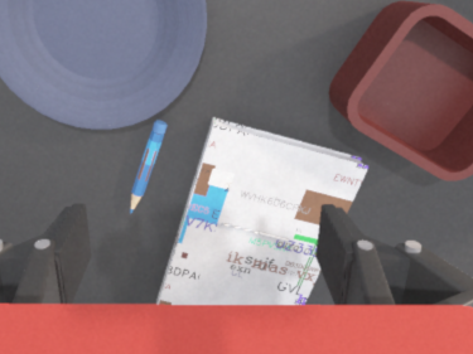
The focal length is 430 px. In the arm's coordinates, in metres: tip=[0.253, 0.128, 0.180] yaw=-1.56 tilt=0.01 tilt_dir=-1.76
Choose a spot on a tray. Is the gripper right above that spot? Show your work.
Tray: at (432, 88)
Where the gripper would land: (201, 95)
Offset right in the picture ≈ 0.189 m
Offset up in the picture ≈ 0.006 m
Picture right, in the arm's axes = (cos(yaw), sin(yaw)) = (cos(-1.56), sin(-1.56)) = (0.011, -1.000)
Picture up, in the arm's axes = (-sin(yaw), cos(yaw)) = (1.000, 0.011)
Move = offset right × picture right + offset up × picture up = 0.189 × (0.011, -1.000) + 0.006 × (1.000, 0.011) = (0.008, -0.189) m
New position = tip + move = (0.253, 0.128) + (0.008, -0.189) = (0.261, -0.061) m
Distance to move = √(0.008² + (-0.189)²) = 0.189 m
Lined up (within 0.02 m)? 0.189 ≥ 0.02, so no
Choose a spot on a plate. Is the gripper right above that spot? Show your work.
Plate: at (90, 11)
Where the gripper would land: (201, 95)
Offset right in the picture ≈ -0.086 m
Offset up in the picture ≈ 0.068 m
Picture right, in the arm's axes = (cos(yaw), sin(yaw)) = (cos(-1.56), sin(-1.56)) = (0.011, -1.000)
Picture up, in the arm's axes = (-sin(yaw), cos(yaw)) = (1.000, 0.011)
Move = offset right × picture right + offset up × picture up = -0.086 × (0.011, -1.000) + 0.068 × (1.000, 0.011) = (0.067, 0.087) m
New position = tip + move = (0.253, 0.128) + (0.067, 0.087) = (0.320, 0.215) m
Distance to move = √(0.067² + 0.087²) = 0.110 m
Lined up (within 0.02 m)? 0.110 ≥ 0.02, so no
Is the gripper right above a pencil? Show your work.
Pencil: at (148, 161)
Where the gripper would land: (201, 95)
Offset right in the picture ≈ -0.047 m
Offset up in the picture ≈ -0.056 m
Picture right, in the arm's axes = (cos(yaw), sin(yaw)) = (cos(-1.56), sin(-1.56)) = (0.011, -1.000)
Picture up, in the arm's axes = (-sin(yaw), cos(yaw)) = (1.000, 0.011)
Move = offset right × picture right + offset up × picture up = -0.047 × (0.011, -1.000) + (-0.056) × (1.000, 0.011) = (-0.057, 0.046) m
New position = tip + move = (0.253, 0.128) + (-0.057, 0.046) = (0.196, 0.174) m
Distance to move = √((-0.057)² + 0.046²) = 0.073 m
Lined up (within 0.02 m)? 0.073 ≥ 0.02, so no
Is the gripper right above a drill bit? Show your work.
Drill bit: at (257, 232)
Where the gripper would land: (201, 95)
Offset right in the picture ≈ 0.049 m
Offset up in the picture ≈ -0.120 m
Picture right, in the arm's axes = (cos(yaw), sin(yaw)) = (cos(-1.56), sin(-1.56)) = (0.011, -1.000)
Picture up, in the arm's axes = (-sin(yaw), cos(yaw)) = (1.000, 0.011)
Move = offset right × picture right + offset up × picture up = 0.049 × (0.011, -1.000) + (-0.120) × (1.000, 0.011) = (-0.119, -0.050) m
New position = tip + move = (0.253, 0.128) + (-0.119, -0.050) = (0.134, 0.078) m
Distance to move = √((-0.119)² + (-0.050)²) = 0.129 m
Lined up (within 0.02 m)? 0.129 ≥ 0.02, so no
